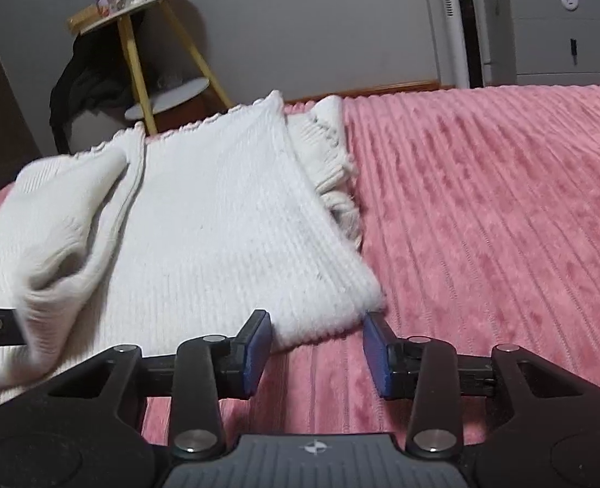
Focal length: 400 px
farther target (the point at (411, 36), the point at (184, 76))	point at (184, 76)
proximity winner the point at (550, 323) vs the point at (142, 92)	point at (550, 323)
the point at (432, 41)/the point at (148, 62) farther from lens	point at (148, 62)
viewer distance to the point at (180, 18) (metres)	1.53
